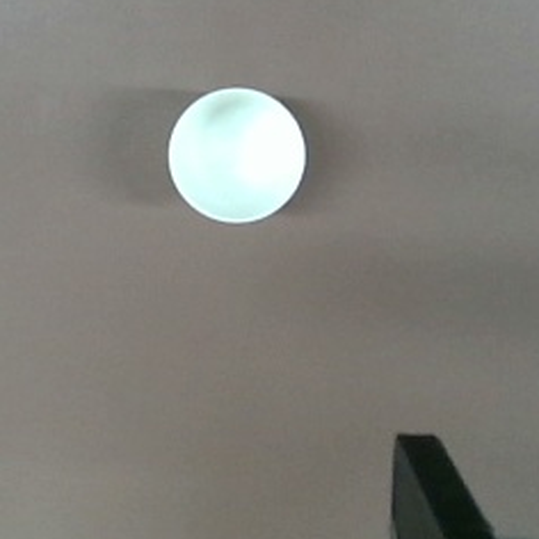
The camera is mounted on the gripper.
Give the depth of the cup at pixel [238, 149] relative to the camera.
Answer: 533 millimetres.
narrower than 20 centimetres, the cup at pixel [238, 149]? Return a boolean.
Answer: True
